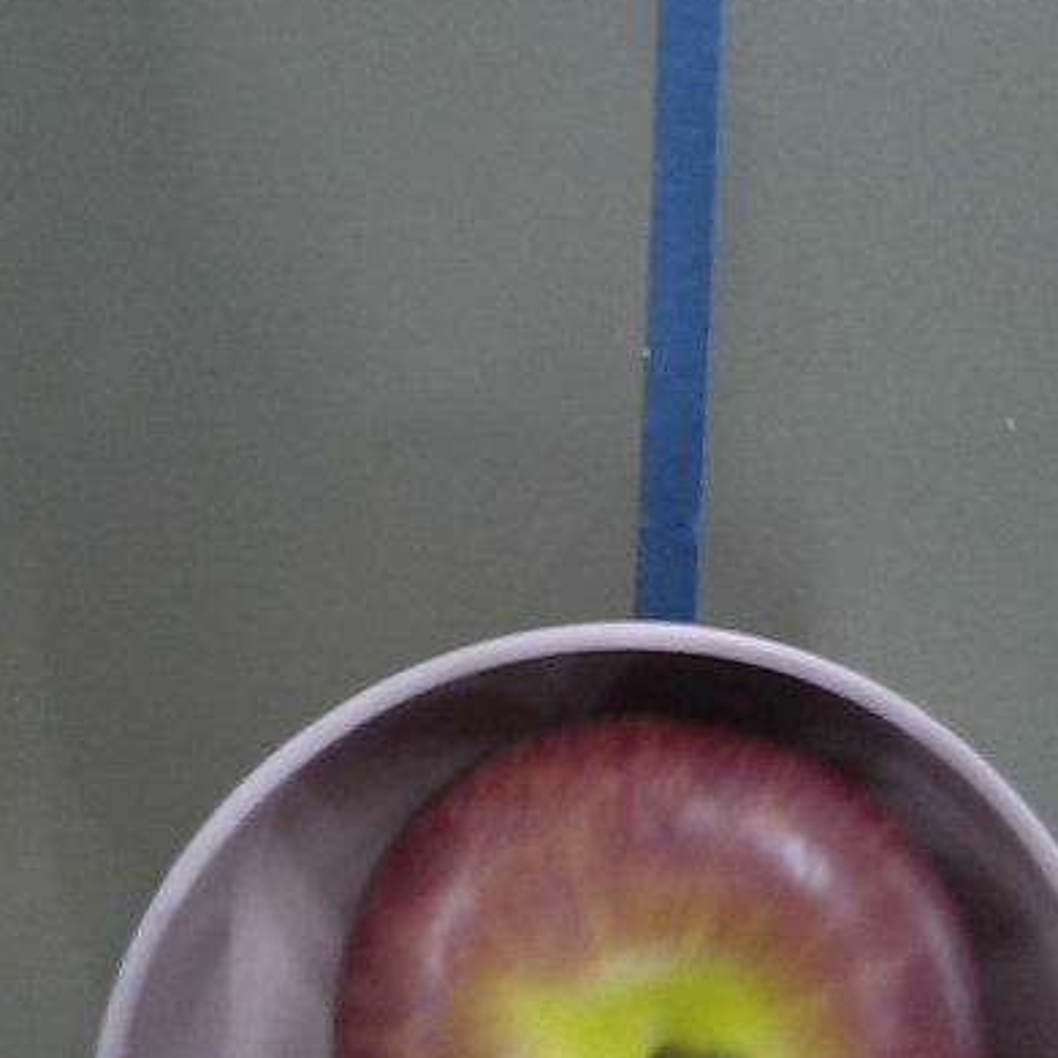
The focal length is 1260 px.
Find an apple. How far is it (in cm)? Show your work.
Position in the image: (652, 926)
Edge pixels: (354, 922), (958, 922)
Size in pixels = 958 - 354 = 604 px
Real size ≈ 7.8 cm
Distance from the camera = focal length * real size / size in pixels = 1260 * 7.8 / 604 = 16.3 cm
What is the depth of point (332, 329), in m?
0.192
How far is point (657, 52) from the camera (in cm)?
19.2
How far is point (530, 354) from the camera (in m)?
0.193
